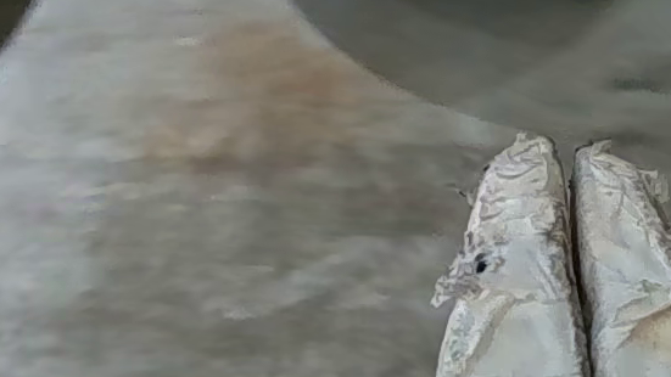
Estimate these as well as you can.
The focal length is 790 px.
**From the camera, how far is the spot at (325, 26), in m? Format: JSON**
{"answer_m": 1.102}

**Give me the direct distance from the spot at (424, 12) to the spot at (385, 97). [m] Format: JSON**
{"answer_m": 0.173}

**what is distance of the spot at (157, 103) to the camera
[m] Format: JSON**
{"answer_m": 1.050}

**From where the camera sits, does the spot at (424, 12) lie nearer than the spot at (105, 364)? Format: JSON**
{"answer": false}

